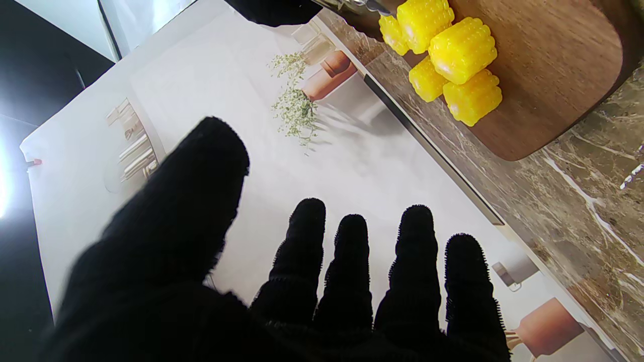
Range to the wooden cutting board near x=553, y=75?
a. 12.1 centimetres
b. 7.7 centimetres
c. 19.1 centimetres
c.
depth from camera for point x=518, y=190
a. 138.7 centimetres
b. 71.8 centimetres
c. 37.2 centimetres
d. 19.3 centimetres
c.
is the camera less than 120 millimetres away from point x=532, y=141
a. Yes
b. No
b.
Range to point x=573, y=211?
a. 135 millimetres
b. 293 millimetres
b.
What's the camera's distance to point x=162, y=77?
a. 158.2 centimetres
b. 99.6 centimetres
b.
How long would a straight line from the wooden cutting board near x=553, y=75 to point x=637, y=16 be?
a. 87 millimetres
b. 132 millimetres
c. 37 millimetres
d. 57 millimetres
d.
